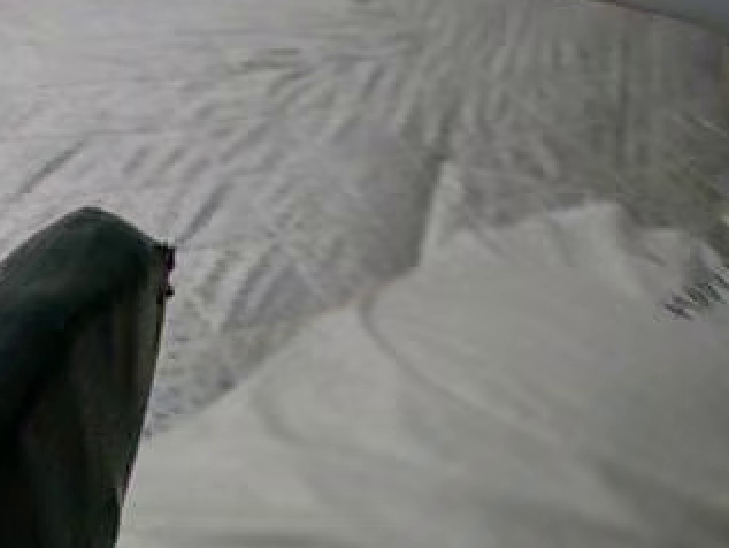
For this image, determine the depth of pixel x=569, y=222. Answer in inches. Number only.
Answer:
24.6
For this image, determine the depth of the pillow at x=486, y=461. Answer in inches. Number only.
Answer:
15.9
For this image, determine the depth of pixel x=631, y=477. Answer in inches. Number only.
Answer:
15.9
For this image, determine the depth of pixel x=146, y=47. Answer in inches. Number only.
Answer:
38.9
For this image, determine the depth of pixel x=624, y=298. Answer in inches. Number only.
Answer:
20.4
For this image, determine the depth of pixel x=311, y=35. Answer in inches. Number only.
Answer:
42.1
